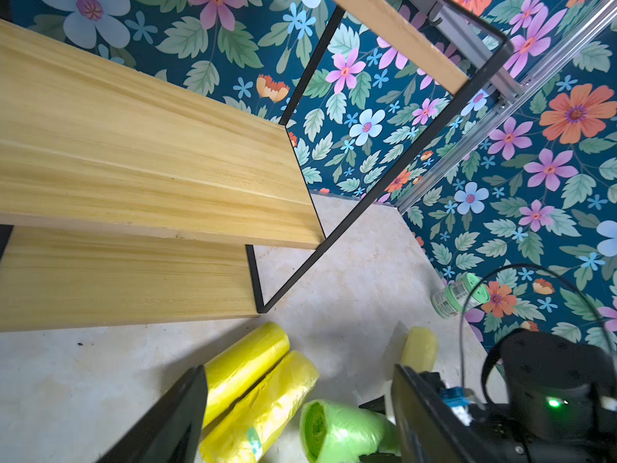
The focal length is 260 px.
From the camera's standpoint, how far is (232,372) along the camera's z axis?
27.8cm

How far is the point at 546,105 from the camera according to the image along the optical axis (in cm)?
64.2

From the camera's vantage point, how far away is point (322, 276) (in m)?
0.506

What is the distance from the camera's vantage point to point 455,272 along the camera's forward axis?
2.647 feet

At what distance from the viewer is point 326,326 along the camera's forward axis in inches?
17.35

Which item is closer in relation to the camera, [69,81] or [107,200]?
[107,200]

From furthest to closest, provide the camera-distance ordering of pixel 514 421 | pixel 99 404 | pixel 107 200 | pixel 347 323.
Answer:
1. pixel 347 323
2. pixel 99 404
3. pixel 514 421
4. pixel 107 200

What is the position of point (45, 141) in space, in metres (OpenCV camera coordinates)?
(-0.186, -0.060, 0.179)

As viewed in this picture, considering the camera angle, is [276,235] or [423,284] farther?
[423,284]

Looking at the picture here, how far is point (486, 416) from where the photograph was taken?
0.245m

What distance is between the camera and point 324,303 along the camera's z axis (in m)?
0.467

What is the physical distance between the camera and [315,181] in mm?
690

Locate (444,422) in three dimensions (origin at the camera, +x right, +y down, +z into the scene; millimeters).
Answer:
(36, 48, 69)

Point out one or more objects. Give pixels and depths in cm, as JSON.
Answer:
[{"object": "white barcode label", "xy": [457, 291], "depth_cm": 61.2}, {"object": "shelf", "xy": [107, 160], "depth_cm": 19.7}]

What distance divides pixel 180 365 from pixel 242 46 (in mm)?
420

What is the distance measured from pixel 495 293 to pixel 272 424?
2.358 feet

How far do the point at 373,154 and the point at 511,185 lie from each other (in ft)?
1.233

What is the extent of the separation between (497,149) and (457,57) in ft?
1.010
